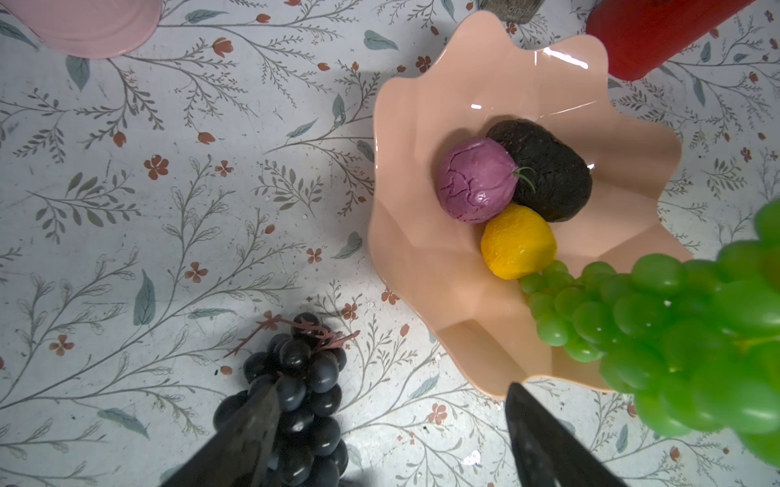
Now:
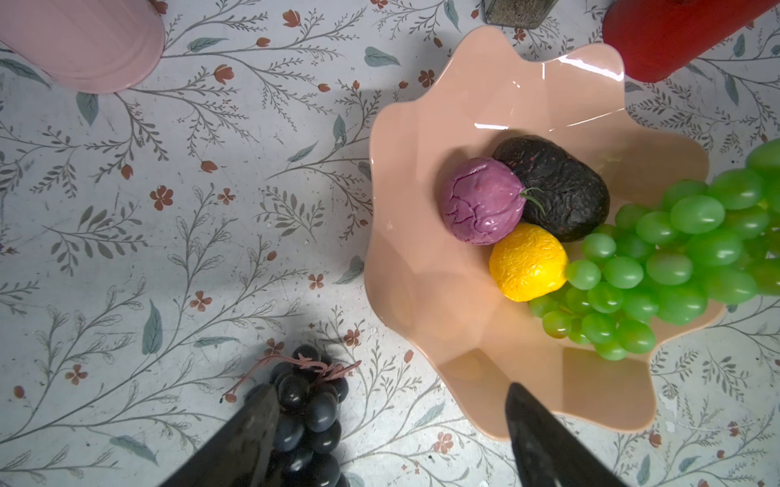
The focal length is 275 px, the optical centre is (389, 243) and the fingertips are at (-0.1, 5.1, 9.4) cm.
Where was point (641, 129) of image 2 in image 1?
[622, 118]
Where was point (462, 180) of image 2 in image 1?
[459, 155]
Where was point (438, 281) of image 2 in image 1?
[435, 255]
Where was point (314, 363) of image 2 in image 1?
[316, 327]
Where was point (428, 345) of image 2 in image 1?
[427, 313]
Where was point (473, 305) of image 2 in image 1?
[467, 280]
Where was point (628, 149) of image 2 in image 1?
[609, 137]
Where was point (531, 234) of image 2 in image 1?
[519, 216]
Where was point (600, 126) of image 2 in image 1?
[585, 114]
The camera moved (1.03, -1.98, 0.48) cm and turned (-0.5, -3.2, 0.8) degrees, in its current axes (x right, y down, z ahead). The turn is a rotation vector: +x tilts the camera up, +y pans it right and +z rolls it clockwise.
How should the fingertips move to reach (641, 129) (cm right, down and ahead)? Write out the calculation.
Same point in image 1: (622, 118)
Lens distortion: small
Corrected for the turn = (622, 118) rotated by (0.5, 3.2, -0.8) degrees = (649, 105)
Parallax in y = 105 − 129 = -24 px
Pixels from centre = 105 − 243 = -138 px
Depth = (focal length × move down − pixels from centre × move ahead) / parallax = (275 × (-1.98) − (-138) × 0.48) / (-24) = (-544.5 − (-66.24)) / (-24) = -478.26 / (-24) = 19.9 cm
Right of the camera ≈ 18.3 cm
Down from the camera ≈ -7.8 cm
From the fingertips = (right, down, depth) − fingertips = (18.3, -7.8, 19.9) − (-0.1, 5.1, 9.4) = (18.4, -12.9, 10.5) cm
Between the fingers? no
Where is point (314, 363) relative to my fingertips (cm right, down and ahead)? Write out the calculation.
Same point in image 1: (316, 327)
Lens distortion: small, but non-square pixels can throw off triangulation
Depth by eye ≈ 16.3 cm
Right of the camera ≈ -4.5 cm
Down from the camera ≈ 6.6 cm
From the fingertips = (right, down, depth) − fingertips = (-4.5, 6.6, 16.3) − (-0.1, 5.1, 9.4) = (-4.4, 1.5, 6.9) cm
Between the fingers? no
